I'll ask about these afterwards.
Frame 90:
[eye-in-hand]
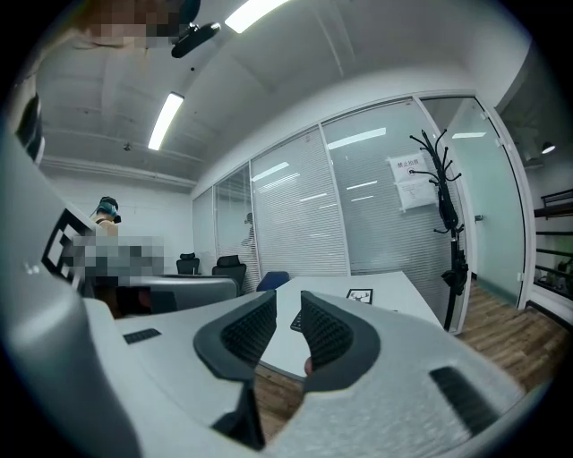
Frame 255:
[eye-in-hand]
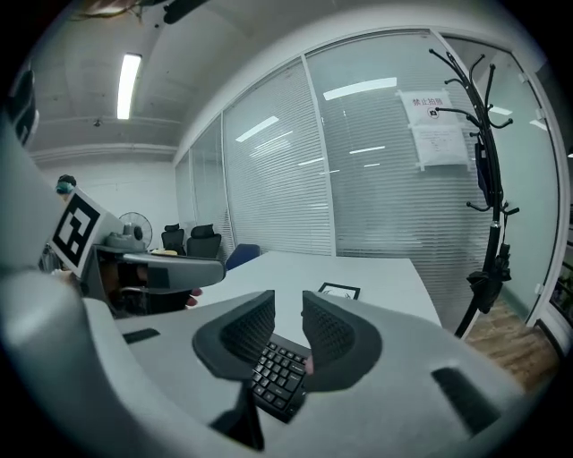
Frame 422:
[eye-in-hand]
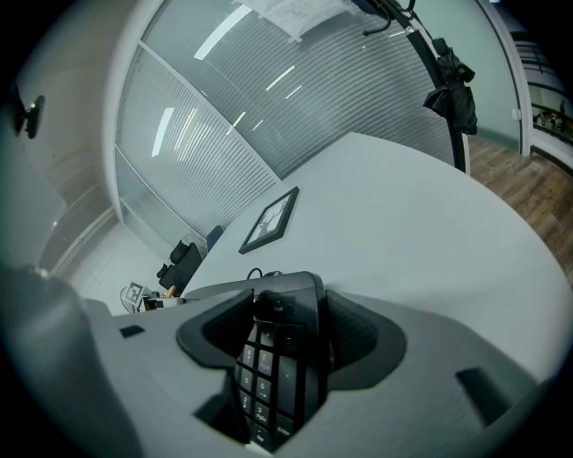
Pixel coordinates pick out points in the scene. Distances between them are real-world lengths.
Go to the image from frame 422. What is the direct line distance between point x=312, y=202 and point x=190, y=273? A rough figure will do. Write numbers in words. one hundred seventy-seven centimetres
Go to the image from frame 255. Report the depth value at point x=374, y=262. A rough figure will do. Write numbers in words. sixty-five centimetres
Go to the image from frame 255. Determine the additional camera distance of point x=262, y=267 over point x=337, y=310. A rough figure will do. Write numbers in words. seventy-three centimetres
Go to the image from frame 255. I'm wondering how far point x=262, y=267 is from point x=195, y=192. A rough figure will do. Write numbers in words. one hundred ninety-four centimetres
